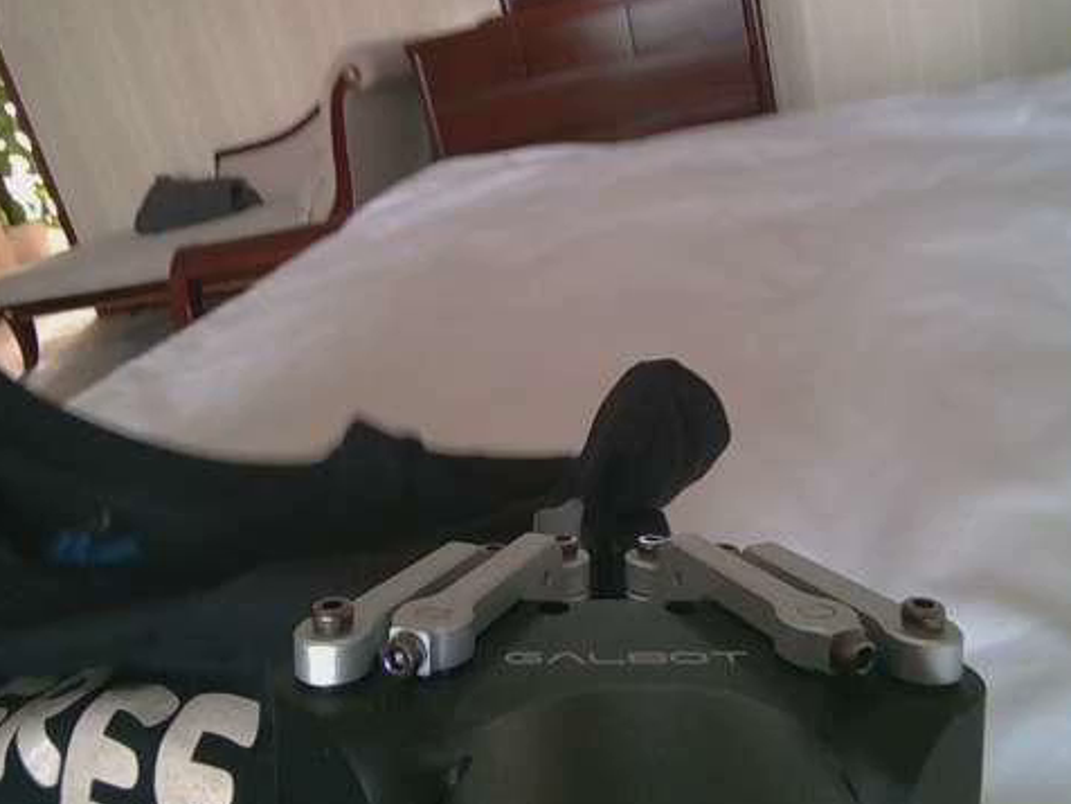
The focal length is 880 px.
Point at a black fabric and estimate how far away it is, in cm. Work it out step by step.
Pixel: (181, 201)
Endpoints: (140, 208), (251, 185)
Apparent span = sqrt((251 - 140)^2 + (208 - 185)^2) = 113 px
Real span ≈ 44.4 cm
Distance from the camera = focal length * real span / apparent span = 880 * 44.4 / 113 = 345.8 cm
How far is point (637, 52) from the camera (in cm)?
277.8
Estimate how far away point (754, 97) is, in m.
2.74
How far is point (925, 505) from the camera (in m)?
0.35
